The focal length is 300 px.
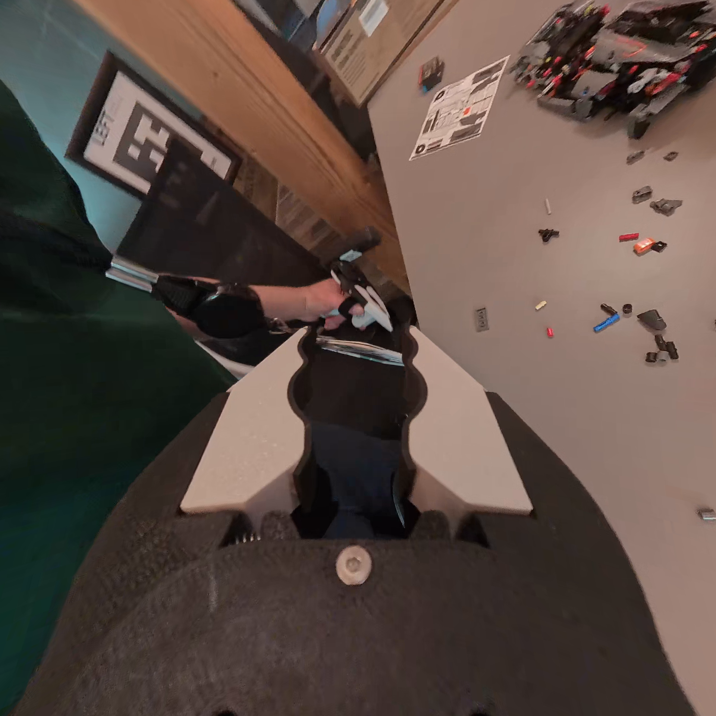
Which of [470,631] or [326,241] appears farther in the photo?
[326,241]

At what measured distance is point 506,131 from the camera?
477mm

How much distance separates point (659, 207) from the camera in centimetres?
30.9

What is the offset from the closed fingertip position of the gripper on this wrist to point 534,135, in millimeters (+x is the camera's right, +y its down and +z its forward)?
(258, -311, 287)

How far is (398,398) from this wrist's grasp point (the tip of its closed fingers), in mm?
566

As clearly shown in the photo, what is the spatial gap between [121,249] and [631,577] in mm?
985

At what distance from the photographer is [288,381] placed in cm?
9.6

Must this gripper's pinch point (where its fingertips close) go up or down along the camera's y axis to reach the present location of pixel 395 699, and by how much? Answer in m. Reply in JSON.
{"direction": "down", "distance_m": 0.057}

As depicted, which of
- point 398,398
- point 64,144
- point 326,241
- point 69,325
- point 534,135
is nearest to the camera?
point 69,325

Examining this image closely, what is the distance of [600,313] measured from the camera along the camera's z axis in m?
0.319

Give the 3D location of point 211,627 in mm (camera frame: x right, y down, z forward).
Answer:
(-21, 38, 43)

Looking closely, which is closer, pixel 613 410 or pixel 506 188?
pixel 613 410

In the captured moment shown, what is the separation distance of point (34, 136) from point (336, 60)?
746mm

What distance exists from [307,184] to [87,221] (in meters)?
0.742

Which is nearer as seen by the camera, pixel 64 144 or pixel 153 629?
pixel 153 629

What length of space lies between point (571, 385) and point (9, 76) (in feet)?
12.593

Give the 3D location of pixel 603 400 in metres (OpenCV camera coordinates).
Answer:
(0.241, 0.042, 0.295)

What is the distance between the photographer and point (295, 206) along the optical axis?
2.657 metres

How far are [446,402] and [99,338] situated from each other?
0.766 ft

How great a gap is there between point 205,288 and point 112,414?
23.6 cm

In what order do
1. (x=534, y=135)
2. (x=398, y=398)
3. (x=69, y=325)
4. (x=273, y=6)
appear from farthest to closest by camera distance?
(x=273, y=6)
(x=398, y=398)
(x=534, y=135)
(x=69, y=325)

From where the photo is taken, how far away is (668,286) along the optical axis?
0.290 meters

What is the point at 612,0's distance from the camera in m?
0.424

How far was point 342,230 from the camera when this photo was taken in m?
1.068

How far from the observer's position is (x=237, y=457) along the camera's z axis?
0.235 feet

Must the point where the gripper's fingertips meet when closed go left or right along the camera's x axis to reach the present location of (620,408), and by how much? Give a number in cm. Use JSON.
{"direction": "right", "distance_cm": 24.8}

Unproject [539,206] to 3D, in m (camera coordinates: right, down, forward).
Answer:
(0.243, -0.203, 0.402)
